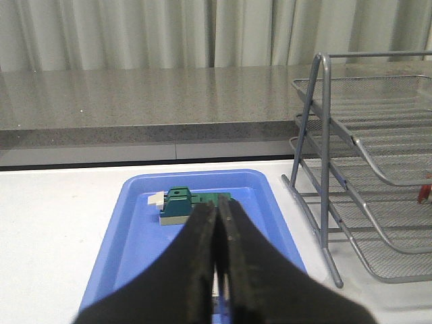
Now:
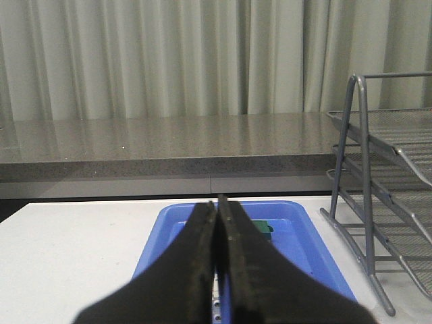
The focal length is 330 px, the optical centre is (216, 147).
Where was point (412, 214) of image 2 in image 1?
[364, 204]
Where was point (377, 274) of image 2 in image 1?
[329, 245]
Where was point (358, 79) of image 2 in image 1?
[323, 58]
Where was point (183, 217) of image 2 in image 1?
[147, 187]
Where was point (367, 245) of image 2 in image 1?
[322, 221]
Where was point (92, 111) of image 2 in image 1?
[46, 62]
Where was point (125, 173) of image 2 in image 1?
[85, 140]
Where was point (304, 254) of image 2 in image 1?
[264, 226]
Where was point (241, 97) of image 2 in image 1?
[208, 49]
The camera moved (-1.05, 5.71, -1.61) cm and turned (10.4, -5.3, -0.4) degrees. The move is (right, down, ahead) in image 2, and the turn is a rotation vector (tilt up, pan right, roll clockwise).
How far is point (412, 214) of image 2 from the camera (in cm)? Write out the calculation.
In image 1: (364, 204)
Lens distortion: small
With the camera's turn undone = (364, 204) rotated by (-10.4, 5.3, 0.4) degrees = (411, 274)
Shift in y = 274 - 214 = 60 px
Pixels from centre = 274 - 147 = 127 px
Depth = (focal length * move down - pixels from centre * move ahead) / shift = (330 * 5.71 - 127 * (-1.61)) / 60 = (1884.3 - (-204.47)) / 60 = 2088.77 / 60 = 34.8 cm
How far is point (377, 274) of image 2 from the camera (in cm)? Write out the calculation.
In image 1: (329, 245)
Lens distortion: small
With the camera's turn undone = (329, 245) rotated by (-10.4, 5.3, 0.4) degrees = (374, 321)
Shift in y = 321 - 274 = 47 px
Pixels from centre = 321 - 147 = 174 px
Depth = (focal length * move down - pixels from centre * move ahead) / shift = (330 * 5.71 - 174 * (-1.61)) / 47 = (1884.3 - (-280.14)) / 47 = 2164.44 / 47 = 46.1 cm
